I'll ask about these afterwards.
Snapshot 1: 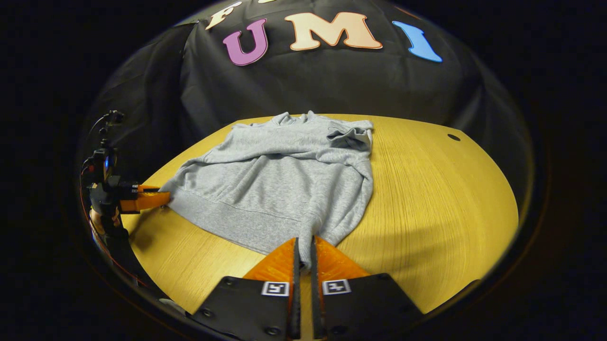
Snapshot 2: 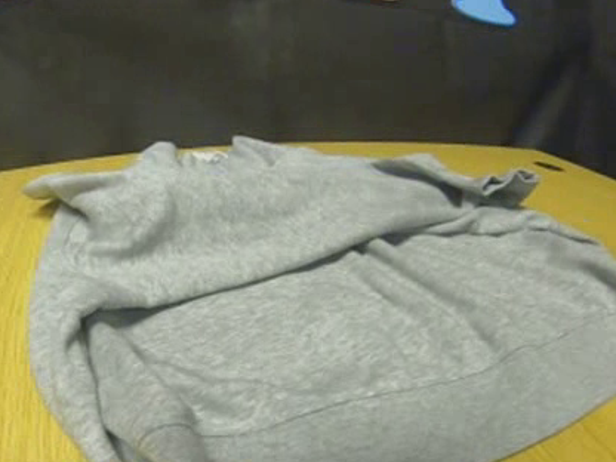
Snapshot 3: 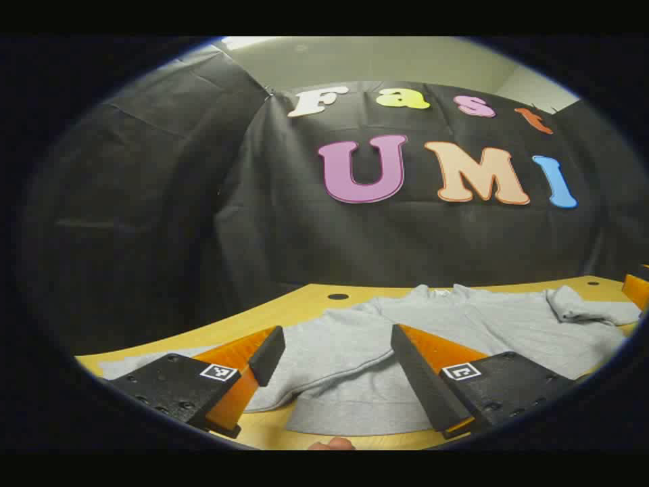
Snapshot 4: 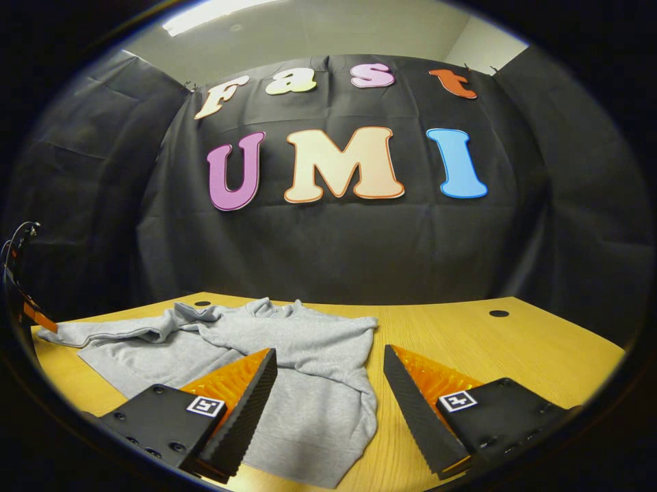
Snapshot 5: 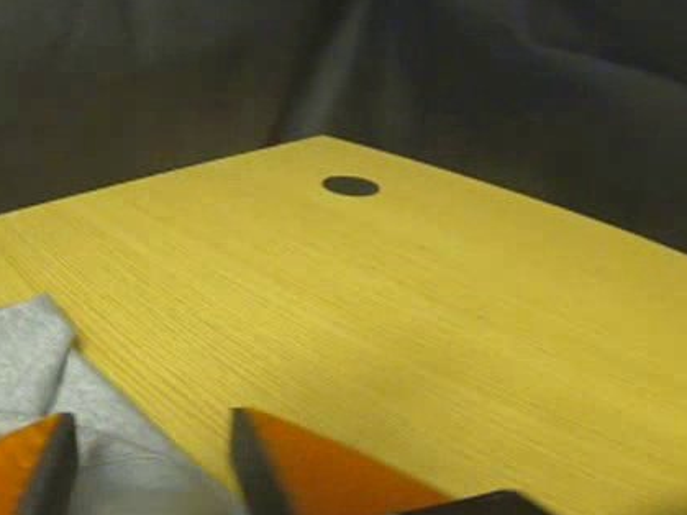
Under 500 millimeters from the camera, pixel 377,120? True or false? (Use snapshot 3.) False.
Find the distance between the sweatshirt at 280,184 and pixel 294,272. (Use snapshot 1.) 169 millimeters.
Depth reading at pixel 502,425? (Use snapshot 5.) 269 millimeters.
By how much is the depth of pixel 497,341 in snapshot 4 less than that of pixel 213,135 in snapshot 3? 359 millimeters.
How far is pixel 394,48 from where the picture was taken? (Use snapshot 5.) 739 millimeters.
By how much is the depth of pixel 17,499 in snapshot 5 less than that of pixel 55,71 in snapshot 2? 499 millimeters.
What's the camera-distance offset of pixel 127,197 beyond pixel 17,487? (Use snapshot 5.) 366 millimeters.
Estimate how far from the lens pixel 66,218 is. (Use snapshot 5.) 393 millimeters.
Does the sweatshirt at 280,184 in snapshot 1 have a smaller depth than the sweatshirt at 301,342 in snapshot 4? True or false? True.
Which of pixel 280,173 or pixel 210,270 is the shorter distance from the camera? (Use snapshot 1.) Pixel 210,270.
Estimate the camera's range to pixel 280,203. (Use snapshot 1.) 206 millimeters.
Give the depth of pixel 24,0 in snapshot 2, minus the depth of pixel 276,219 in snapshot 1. 326 millimeters.
